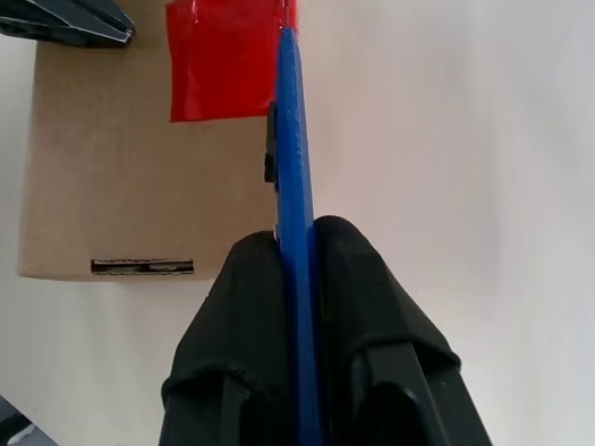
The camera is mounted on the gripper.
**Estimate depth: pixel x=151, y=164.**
144 millimeters

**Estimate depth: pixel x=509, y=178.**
190 millimeters

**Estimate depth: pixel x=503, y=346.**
184 millimeters

